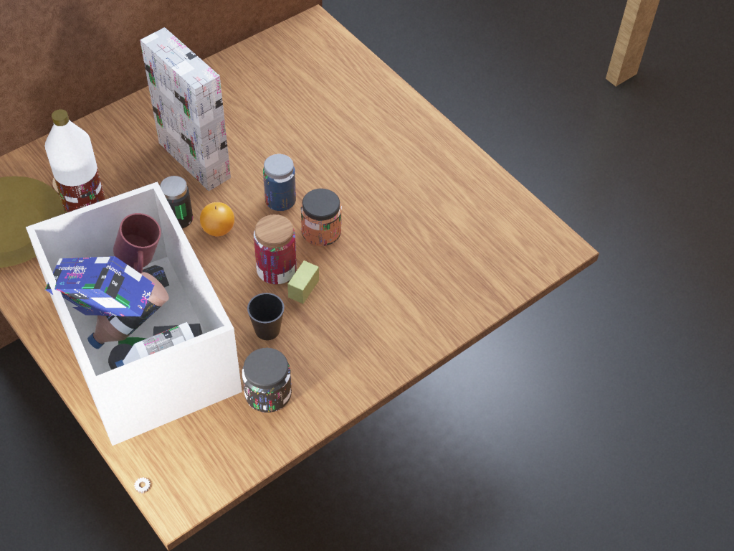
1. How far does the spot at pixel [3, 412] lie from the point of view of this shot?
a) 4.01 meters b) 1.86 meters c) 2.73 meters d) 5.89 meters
c
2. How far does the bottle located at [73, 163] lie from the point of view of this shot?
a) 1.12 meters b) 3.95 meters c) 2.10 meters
c
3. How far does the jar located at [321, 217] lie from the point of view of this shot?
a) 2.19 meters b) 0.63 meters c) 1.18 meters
a
